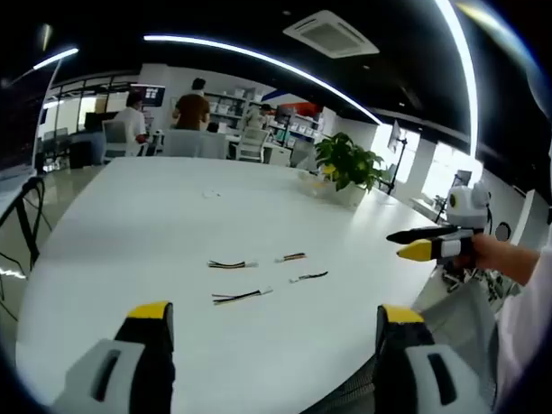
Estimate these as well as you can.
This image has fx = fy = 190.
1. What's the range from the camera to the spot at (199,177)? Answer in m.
0.758 metres
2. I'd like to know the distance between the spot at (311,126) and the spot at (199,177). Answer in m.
6.009 metres
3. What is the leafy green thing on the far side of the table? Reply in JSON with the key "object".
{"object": "potted plant"}
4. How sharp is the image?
Somewhat soft and blurry
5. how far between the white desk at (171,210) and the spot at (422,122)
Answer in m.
5.818 metres
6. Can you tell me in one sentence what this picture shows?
A wide-angle view of a white table in an office with several short bundles of wire on it, yellow-tipped black gripper fingers in view, and people and shelves in the background.
